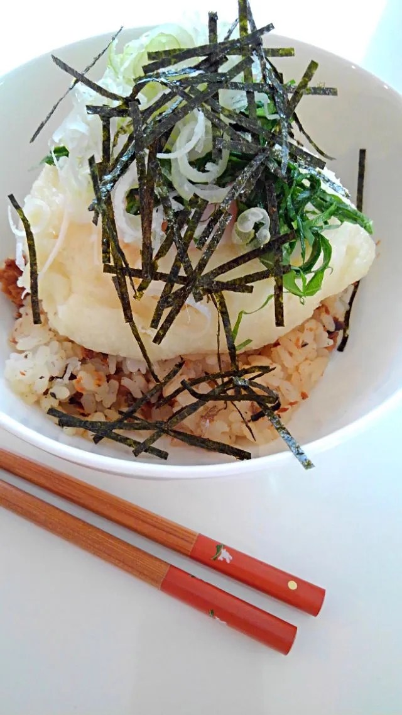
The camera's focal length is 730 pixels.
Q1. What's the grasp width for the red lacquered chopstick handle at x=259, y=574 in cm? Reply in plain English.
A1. Somewhere near 0.8 centimeters.

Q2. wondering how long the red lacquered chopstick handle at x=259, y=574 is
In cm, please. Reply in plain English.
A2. close to 4.0 centimeters

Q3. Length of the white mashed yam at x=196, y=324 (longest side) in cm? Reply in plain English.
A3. close to 10.1 centimeters

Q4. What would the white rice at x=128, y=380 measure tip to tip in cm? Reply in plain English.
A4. 9.9 centimeters.

